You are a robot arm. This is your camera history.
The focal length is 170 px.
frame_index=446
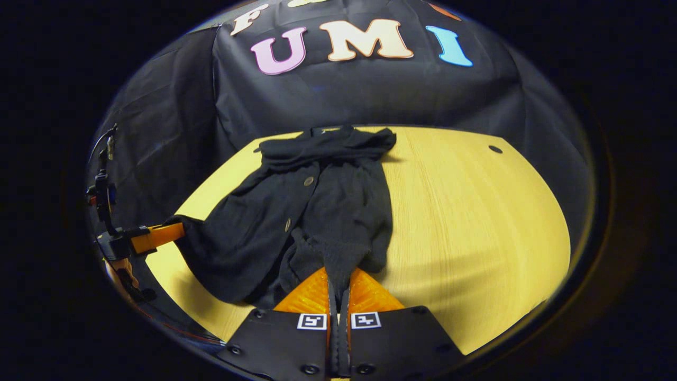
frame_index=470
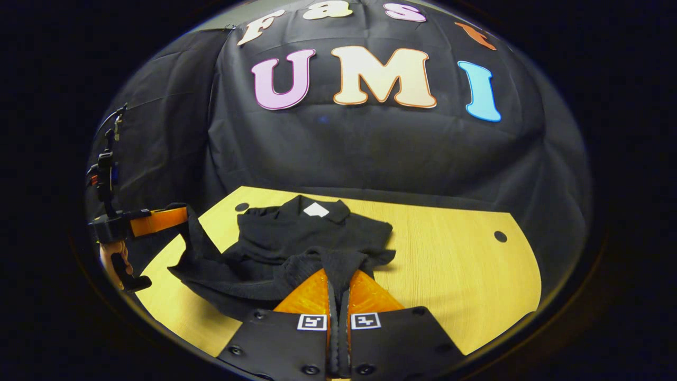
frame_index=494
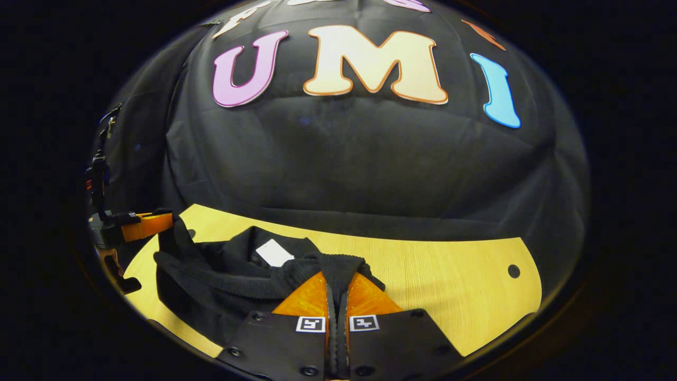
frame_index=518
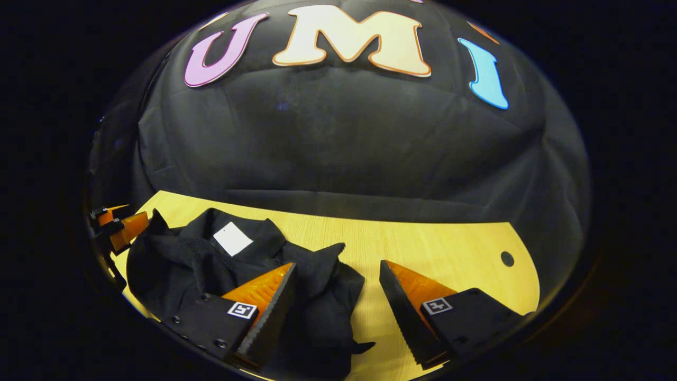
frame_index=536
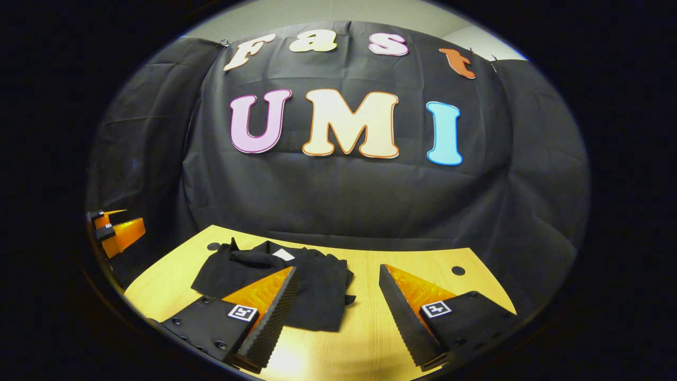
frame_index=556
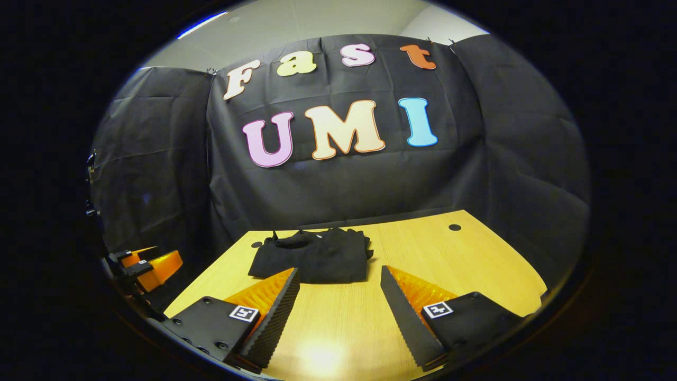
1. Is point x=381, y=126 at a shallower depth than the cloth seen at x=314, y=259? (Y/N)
N.
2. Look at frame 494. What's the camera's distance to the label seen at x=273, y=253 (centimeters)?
About 30.1 centimetres.
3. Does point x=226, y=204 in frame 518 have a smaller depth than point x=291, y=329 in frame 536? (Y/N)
N.
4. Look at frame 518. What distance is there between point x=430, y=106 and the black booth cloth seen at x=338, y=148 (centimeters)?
About 25.6 centimetres.
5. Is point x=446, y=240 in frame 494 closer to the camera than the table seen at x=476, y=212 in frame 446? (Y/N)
N.
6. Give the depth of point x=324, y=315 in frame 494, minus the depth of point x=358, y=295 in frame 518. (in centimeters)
-10.3 centimetres.
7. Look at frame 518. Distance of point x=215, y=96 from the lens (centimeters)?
About 28.7 centimetres.
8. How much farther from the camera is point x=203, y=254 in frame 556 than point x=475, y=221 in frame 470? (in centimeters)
42.2 centimetres.
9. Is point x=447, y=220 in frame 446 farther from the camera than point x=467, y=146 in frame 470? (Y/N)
N.
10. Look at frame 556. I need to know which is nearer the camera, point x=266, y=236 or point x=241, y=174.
Point x=266, y=236.
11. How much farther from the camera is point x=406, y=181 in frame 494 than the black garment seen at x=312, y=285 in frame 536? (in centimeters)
6.7 centimetres.
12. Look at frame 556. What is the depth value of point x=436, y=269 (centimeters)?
About 36.7 centimetres.
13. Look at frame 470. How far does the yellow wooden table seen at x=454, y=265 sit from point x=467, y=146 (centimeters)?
About 47.8 centimetres.
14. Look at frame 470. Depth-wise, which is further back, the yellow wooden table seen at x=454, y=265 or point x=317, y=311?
The yellow wooden table seen at x=454, y=265.
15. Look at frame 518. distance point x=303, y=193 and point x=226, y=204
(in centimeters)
About 21.0 centimetres.
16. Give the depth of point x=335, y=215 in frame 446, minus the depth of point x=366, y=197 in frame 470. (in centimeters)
-44.1 centimetres.
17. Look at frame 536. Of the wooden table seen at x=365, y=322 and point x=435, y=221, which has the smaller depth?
The wooden table seen at x=365, y=322.
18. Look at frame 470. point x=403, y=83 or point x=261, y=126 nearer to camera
Point x=403, y=83.
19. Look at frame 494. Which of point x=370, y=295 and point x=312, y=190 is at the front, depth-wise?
Point x=370, y=295.
